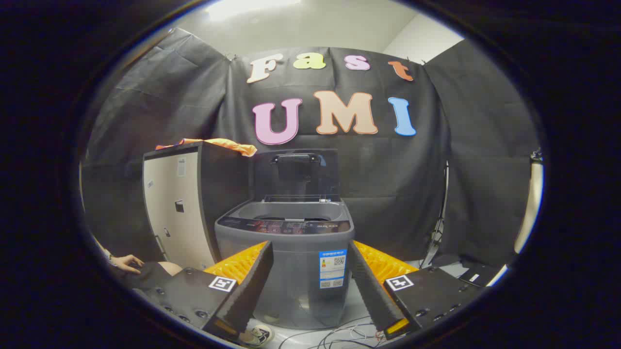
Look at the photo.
[INFO] farther from lens, the surface at (246, 232) or the surface at (245, 87): the surface at (245, 87)
[INFO] farther from lens, the surface at (278, 272) or the surface at (397, 81): the surface at (397, 81)
[INFO] the surface at (401, 196) camera distance: 30.7 inches
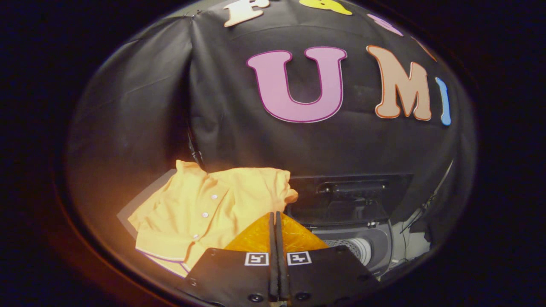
[INFO] farther from lens, the surface at (230, 134) or the surface at (333, 184): the surface at (230, 134)
[INFO] farther from lens, the surface at (389, 124) or the surface at (381, 196): the surface at (389, 124)
[INFO] the surface at (321, 185) camera distance: 12.1 inches
